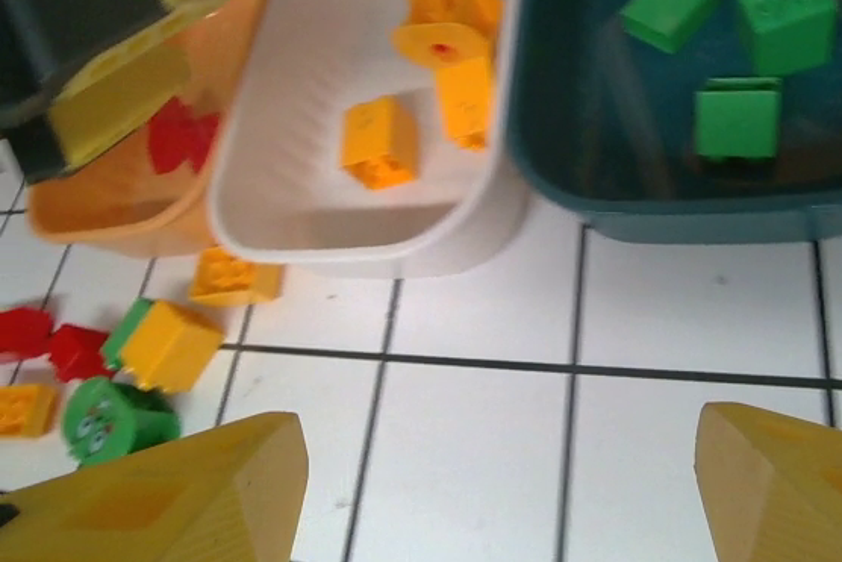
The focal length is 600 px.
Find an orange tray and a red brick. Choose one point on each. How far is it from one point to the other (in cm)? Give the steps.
Orange tray: pixel (91, 215), depth ≈ 40.1 cm
Red brick: pixel (179, 137), depth ≈ 41.9 cm
Offset in the image plane ≈ 7.5 cm
Depth offset = 41.9 − 40.1 = 1.8 cm
Straight-line distance = √(offset in the image plane² + depth offset²) = √(7.5² + 1.8²) = 7.7 cm
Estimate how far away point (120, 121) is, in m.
0.242
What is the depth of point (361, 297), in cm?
32.7
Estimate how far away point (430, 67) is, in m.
0.364
